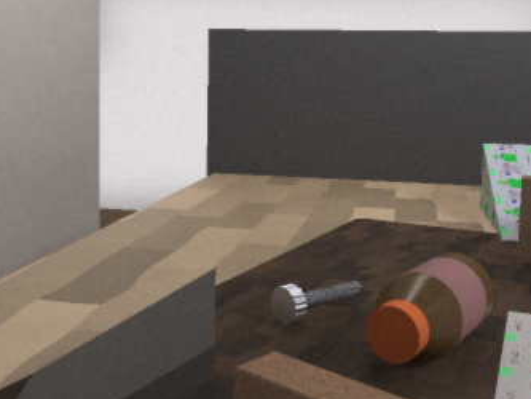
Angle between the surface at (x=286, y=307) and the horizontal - 89 degrees
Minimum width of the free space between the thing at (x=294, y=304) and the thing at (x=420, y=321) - 43 millimetres
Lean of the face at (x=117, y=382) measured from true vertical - 59 degrees
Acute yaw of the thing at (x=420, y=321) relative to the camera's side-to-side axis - 56 degrees
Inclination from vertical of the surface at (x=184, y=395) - 0 degrees
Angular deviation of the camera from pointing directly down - 80 degrees
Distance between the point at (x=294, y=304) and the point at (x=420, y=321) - 98 millimetres
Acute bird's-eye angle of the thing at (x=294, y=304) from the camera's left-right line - 40 degrees
